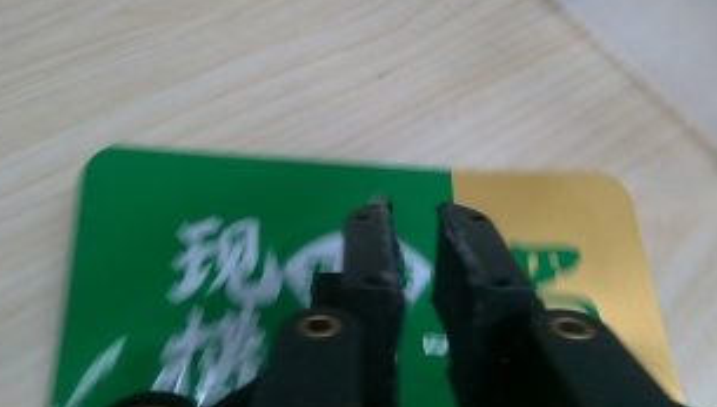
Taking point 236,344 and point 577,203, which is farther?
point 577,203

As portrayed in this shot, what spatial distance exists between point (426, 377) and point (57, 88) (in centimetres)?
15.6

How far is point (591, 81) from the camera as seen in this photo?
0.197 meters

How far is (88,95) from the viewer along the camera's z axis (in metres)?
0.177

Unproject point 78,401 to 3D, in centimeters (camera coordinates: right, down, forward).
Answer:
(-6.7, 4.7, 12.2)

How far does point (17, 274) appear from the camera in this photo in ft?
0.475

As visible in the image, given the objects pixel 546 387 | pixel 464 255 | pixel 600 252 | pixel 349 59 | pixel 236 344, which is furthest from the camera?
pixel 349 59

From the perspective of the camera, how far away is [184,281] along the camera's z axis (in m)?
0.139

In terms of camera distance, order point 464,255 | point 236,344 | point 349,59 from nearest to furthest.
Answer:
point 464,255
point 236,344
point 349,59

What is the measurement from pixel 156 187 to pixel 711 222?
0.596 ft

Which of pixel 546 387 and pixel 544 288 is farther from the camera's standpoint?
pixel 544 288

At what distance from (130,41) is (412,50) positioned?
0.105 metres

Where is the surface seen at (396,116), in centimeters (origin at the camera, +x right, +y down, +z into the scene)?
(1.4, -3.1, 18.2)

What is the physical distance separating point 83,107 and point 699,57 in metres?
0.219

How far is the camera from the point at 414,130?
0.589 ft

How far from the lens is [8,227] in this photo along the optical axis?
0.151 metres

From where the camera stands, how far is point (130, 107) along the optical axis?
176mm

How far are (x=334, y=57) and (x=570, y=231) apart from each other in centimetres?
10.5

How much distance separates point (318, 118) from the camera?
17.9cm

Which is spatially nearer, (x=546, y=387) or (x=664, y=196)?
(x=546, y=387)

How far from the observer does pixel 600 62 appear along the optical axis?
0.665 feet

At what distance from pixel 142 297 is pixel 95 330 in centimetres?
1.4

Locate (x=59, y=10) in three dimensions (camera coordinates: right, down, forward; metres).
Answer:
(-0.113, -0.073, 0.196)
